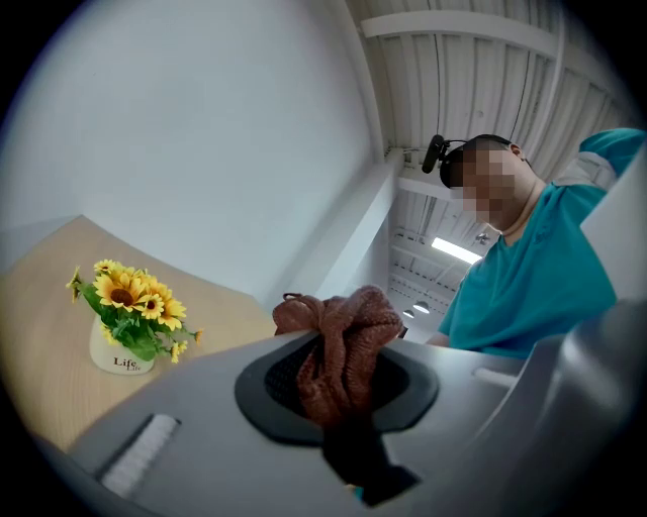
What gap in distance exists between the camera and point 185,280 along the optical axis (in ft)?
1.688

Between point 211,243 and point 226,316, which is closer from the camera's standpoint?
point 226,316

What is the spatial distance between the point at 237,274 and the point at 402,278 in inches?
185.54

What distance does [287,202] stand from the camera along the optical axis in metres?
0.914

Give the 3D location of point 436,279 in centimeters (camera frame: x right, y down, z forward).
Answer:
(315.2, 66.5, 380.0)

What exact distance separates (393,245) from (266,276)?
2974 mm

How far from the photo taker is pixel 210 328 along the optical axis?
0.393 meters

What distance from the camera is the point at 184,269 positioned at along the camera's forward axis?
56.8 centimetres

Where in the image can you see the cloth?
[343, 328]

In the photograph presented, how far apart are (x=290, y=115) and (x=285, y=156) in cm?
23.4

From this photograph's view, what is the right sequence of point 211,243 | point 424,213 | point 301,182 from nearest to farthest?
point 211,243 → point 301,182 → point 424,213

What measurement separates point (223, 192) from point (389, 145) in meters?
1.901

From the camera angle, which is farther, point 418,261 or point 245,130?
point 418,261

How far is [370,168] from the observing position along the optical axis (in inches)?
59.52

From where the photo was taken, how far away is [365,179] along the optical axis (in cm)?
147.3

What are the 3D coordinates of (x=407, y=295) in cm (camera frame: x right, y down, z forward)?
(271.9, 130.9, 463.9)

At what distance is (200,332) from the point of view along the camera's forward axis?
20.7cm

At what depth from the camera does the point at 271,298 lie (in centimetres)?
111.5
